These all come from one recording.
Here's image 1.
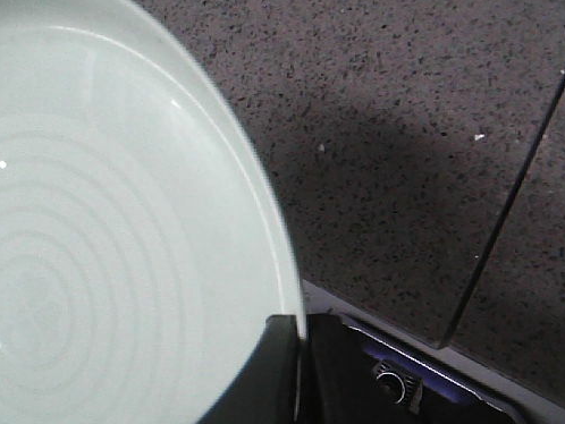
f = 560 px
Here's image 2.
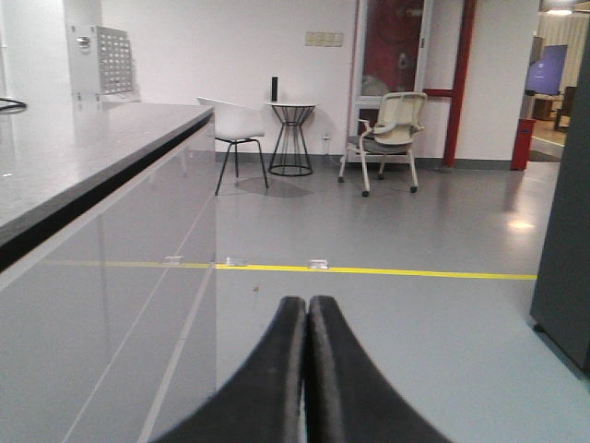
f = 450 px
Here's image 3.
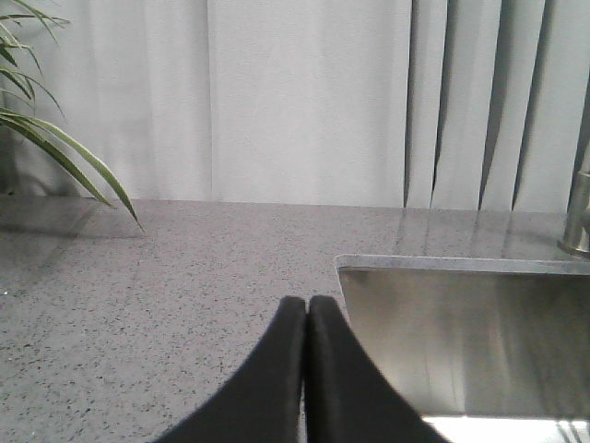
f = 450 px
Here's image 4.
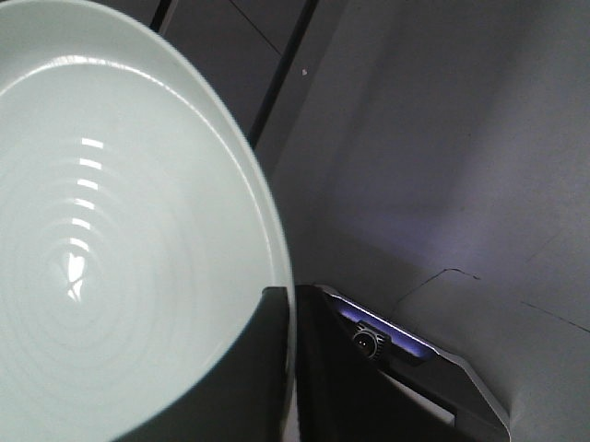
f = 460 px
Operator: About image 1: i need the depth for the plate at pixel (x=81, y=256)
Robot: 15.7 centimeters
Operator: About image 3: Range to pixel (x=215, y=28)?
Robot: 58.5 centimeters
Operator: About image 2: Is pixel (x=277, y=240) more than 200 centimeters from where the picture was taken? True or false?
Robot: true
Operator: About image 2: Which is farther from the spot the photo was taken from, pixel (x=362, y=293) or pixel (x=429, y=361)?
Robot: pixel (x=362, y=293)
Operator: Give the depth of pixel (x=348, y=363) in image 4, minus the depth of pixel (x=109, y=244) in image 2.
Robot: -47.7 centimeters
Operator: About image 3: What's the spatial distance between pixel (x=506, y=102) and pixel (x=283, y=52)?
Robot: 30.4 centimeters
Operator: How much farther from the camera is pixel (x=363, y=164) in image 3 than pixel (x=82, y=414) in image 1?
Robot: 49.0 centimeters
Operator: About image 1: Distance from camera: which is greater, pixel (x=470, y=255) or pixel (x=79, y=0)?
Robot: pixel (x=470, y=255)
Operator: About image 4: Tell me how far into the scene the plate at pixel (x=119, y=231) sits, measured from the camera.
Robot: 17.2 centimeters
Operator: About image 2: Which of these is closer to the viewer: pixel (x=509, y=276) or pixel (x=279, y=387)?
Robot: pixel (x=279, y=387)
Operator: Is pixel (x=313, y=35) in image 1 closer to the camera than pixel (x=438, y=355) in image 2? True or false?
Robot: true
